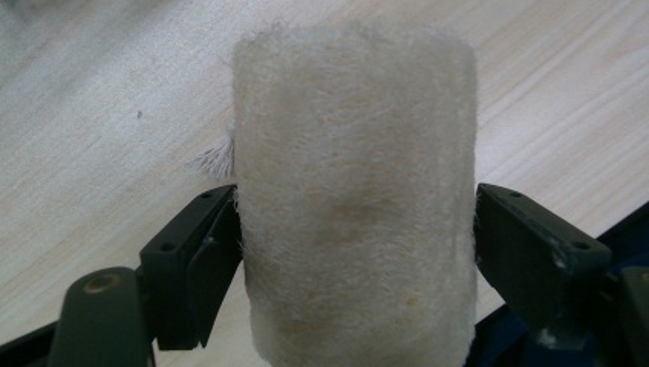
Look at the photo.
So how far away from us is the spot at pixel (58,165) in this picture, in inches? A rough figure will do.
4 inches
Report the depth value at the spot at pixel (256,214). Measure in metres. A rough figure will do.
0.07 metres
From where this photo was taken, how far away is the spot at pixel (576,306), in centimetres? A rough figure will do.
7 centimetres
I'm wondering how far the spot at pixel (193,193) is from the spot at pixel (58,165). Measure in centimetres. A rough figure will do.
4 centimetres
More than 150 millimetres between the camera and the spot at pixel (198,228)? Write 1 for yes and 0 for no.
0
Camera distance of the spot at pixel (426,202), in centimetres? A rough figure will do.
7 centimetres
